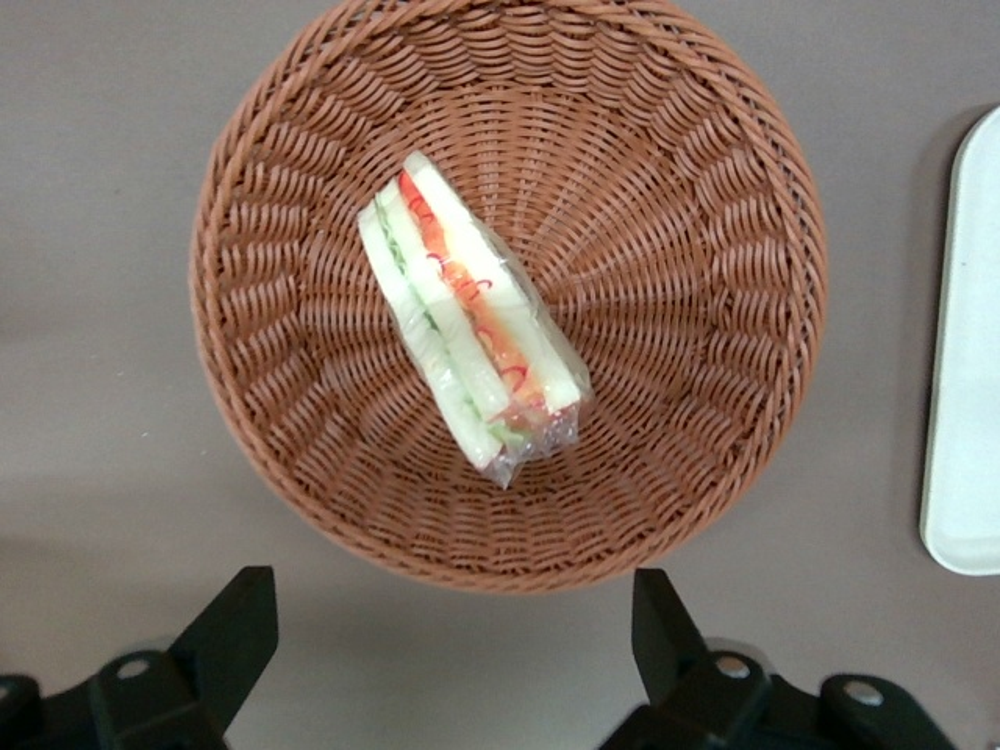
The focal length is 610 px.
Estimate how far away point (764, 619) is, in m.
0.386
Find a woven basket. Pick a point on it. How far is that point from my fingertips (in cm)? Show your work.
Where the fingertips would meet: at (459, 577), depth ≈ 16.3 cm
Woven basket: at (633, 163), depth ≈ 29.6 cm
Forward = object depth − fingertip depth = 29.6 − 16.3 = 13.3 cm
Right of the fingertips ≈ 7.6 cm
Down from the fingertips ≈ -16.0 cm
Straight-line distance = √(forward² + right² + down²) = √(13.3² + 7.6² + (-16.0)²) = 22.2 cm
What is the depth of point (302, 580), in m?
0.389
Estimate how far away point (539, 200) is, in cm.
30.3
